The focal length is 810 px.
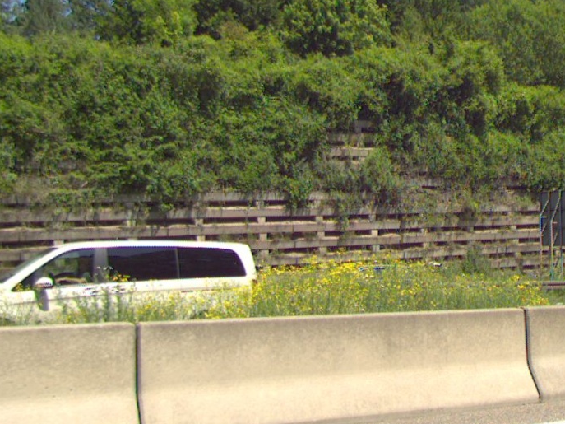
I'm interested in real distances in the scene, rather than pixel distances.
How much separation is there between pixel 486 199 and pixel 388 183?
5.05m

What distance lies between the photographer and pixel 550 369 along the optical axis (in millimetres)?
7113

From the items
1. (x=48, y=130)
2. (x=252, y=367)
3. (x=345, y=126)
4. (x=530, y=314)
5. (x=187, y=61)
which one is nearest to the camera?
(x=252, y=367)

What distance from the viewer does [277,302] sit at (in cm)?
719

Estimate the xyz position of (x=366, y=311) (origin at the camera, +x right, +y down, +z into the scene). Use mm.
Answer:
(701, 792, 6631)

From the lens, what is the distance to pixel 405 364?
6.73 meters

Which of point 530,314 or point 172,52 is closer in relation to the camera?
point 530,314

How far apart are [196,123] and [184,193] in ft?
8.88

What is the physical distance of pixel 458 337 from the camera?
693cm

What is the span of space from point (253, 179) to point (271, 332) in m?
25.0

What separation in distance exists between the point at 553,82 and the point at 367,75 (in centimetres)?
1090

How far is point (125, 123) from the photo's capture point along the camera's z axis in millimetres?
29871

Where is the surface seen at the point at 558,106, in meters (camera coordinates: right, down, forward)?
(13.69, -5.04, 38.85)

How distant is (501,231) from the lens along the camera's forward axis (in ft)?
117

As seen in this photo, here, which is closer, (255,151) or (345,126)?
(255,151)

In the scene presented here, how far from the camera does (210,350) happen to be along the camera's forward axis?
6.15 meters

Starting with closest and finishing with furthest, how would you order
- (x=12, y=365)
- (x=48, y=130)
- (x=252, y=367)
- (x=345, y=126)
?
(x=12, y=365), (x=252, y=367), (x=48, y=130), (x=345, y=126)

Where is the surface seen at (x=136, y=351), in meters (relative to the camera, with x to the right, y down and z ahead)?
(-1.01, 0.95, 5.92)

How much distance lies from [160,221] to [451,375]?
2338cm

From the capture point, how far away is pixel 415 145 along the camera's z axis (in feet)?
113

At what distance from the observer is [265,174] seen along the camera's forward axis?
1236 inches

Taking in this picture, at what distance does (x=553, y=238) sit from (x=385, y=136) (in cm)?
825

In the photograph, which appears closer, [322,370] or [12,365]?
[12,365]
